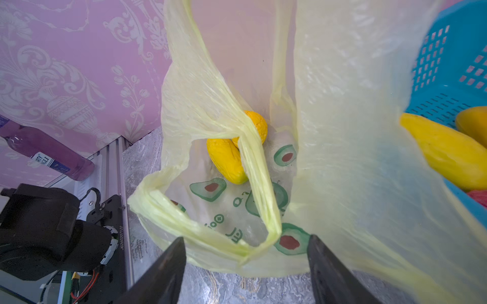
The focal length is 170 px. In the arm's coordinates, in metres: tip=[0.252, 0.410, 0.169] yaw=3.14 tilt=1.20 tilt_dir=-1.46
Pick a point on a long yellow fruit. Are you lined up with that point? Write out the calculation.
Long yellow fruit: at (226, 163)
Where the gripper would land if lowered vertically: (280, 277)
Gap right in the picture ≈ -0.061 m
Gap up in the picture ≈ 0.144 m
Picture right, in the arm's axes = (cos(yaw), sin(yaw)) = (cos(3.14), sin(3.14)) = (-1.000, 0.002)
Picture up, in the arm's axes = (-sin(yaw), cos(yaw)) = (-0.002, -1.000)
Move = gap right × picture right + gap up × picture up = -0.061 × (-1.000, 0.002) + 0.144 × (-0.002, -1.000) = (0.061, -0.144) m
New position = tip + move = (0.252, 0.410) + (0.061, -0.144) = (0.313, 0.266) m
Distance to move = √(0.061² + (-0.144)²) = 0.156 m
Lined up (within 0.02 m)? 0.156 ≥ 0.02, so no
